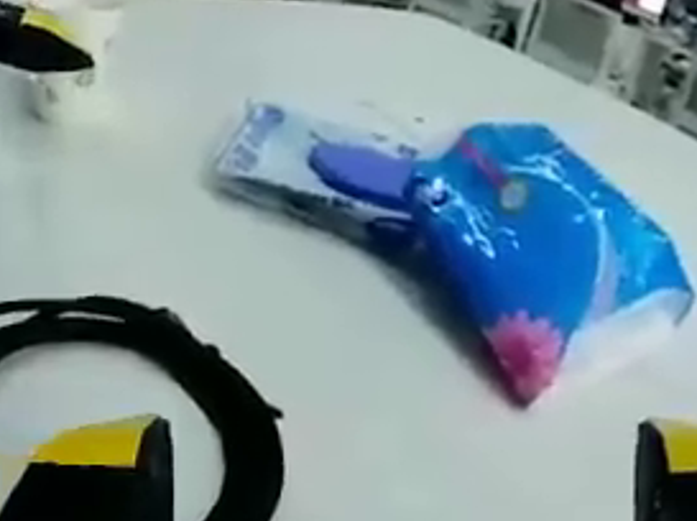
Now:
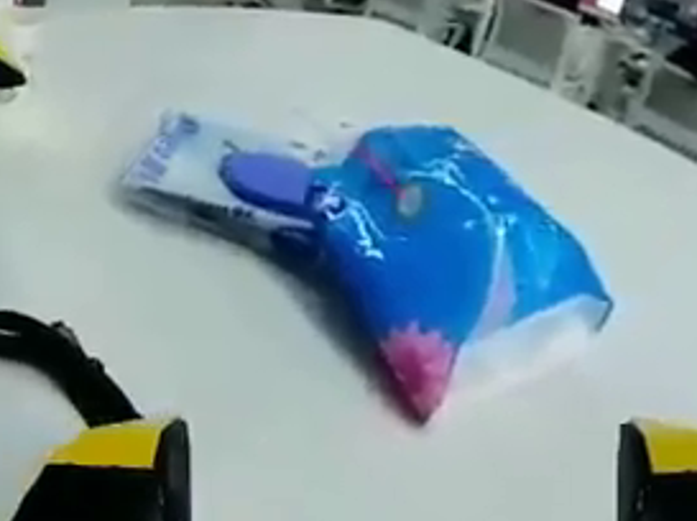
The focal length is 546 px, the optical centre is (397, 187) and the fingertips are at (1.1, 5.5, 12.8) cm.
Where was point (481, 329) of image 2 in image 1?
[591, 316]
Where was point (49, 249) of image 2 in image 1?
[137, 235]
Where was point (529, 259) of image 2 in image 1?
[629, 252]
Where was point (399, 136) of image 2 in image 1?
[501, 132]
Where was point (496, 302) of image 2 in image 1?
[602, 292]
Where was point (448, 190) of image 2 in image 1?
[551, 185]
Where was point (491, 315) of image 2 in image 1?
[599, 303]
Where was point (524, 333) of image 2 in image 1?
[622, 322]
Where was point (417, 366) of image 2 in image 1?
[525, 352]
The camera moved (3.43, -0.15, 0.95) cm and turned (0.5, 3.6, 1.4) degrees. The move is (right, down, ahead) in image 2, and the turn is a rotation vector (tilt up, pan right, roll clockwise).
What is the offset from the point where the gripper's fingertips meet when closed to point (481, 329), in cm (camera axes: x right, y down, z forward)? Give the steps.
Match in image 1: (591, 316)
Lens distortion: too large to triangulate
Estimated depth ≈ 20.3 cm
Right of the camera ≈ 3.2 cm
Down from the camera ≈ 5.5 cm
From the fingertips = (right, down, depth) − fingertips = (3.2, 5.5, 20.3) − (1.1, 5.5, 12.8) = (2.1, 0.0, 7.5) cm
Would closing now pinch that exact spot? no
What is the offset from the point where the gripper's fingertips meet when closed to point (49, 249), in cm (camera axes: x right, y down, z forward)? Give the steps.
Match in image 1: (137, 235)
Lens distortion: too large to triangulate
Estimated depth ≈ 24.1 cm
Right of the camera ≈ -18.2 cm
Down from the camera ≈ 3.2 cm
From the fingertips = (right, down, depth) − fingertips = (-18.2, 3.2, 24.1) − (1.1, 5.5, 12.8) = (-19.3, -2.3, 11.3) cm
Would closing now pinch that exact spot? no
